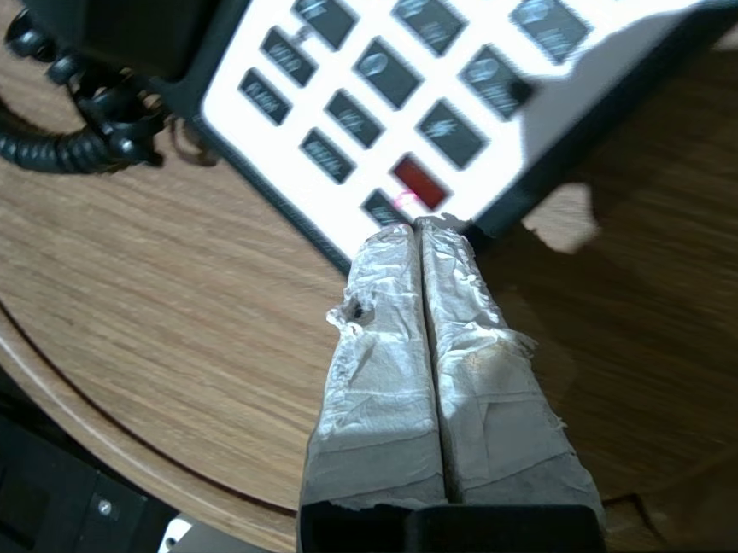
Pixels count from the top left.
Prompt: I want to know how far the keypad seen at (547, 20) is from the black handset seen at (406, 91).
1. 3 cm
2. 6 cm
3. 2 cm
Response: 1

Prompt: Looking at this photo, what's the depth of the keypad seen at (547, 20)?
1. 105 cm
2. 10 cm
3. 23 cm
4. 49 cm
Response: 2

